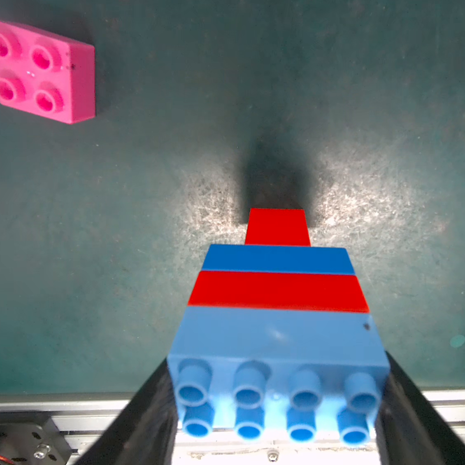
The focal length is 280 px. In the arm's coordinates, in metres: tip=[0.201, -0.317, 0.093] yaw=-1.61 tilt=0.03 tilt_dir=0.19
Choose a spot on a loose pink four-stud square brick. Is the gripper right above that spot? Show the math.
Loose pink four-stud square brick: pixel (43, 71)
Going straight down, the gripper lands at: (274, 375)
Gap right in the picture ≈ -0.097 m
Gap up in the picture ≈ 0.090 m
Picture right, in the arm's axes = (cos(yaw), sin(yaw)) = (cos(-1.61), sin(-1.61)) = (-0.039, -0.999)
Picture up, in the arm's axes = (-sin(yaw), cos(yaw)) = (0.999, -0.039)
Move = gap right × picture right + gap up × picture up = -0.097 × (-0.039, -0.999) + 0.090 × (0.999, -0.039) = (0.094, 0.093) m
Goal = tip + move = (0.201, -0.317) + (0.094, 0.093) = (0.295, -0.224) m
Length of the move = √(0.094² + 0.093²) = 0.132 m
Lined up (within 0.02 m)? 0.132 ≥ 0.02, so no
